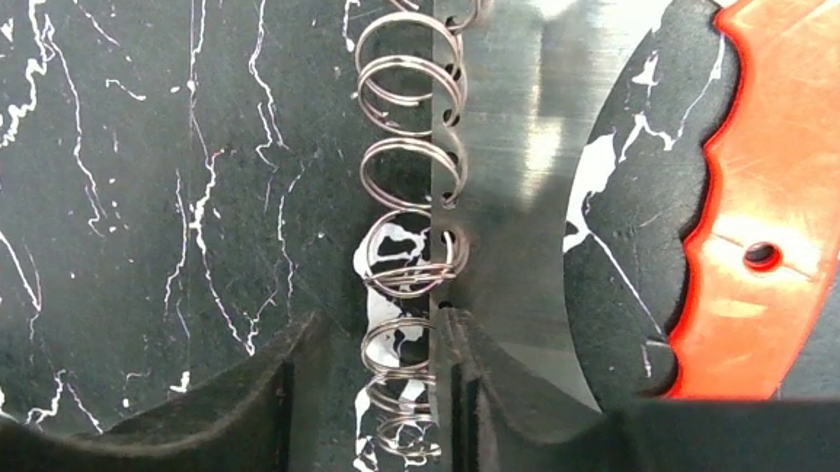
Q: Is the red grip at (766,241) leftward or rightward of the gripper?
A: Right.
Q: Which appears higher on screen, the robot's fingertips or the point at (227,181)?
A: The point at (227,181).
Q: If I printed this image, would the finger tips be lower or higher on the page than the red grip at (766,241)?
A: Lower.
